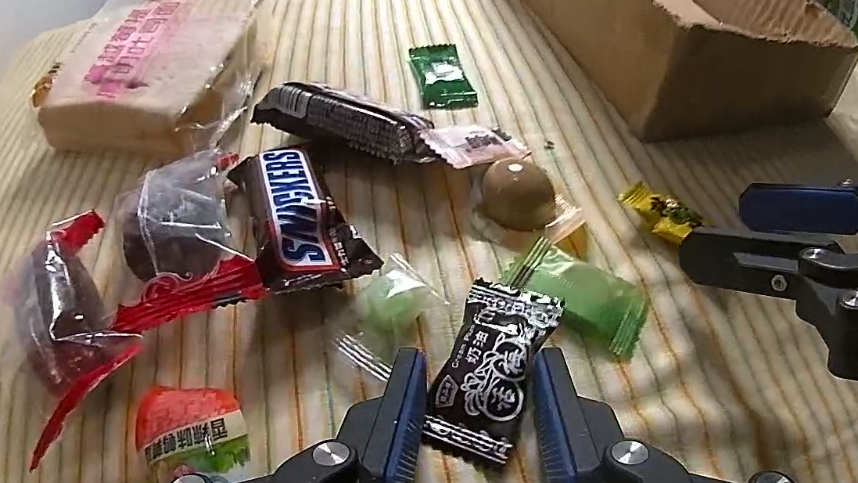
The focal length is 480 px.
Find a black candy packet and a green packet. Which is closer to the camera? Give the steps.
Black candy packet: pixel (474, 409), depth ≈ 11.9 cm
Green packet: pixel (604, 306), depth ≈ 14.5 cm
Depths: 11.9 < 14.5
Answer: black candy packet
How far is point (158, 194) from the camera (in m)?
0.121
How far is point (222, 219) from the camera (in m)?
0.122
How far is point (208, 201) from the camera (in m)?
0.124
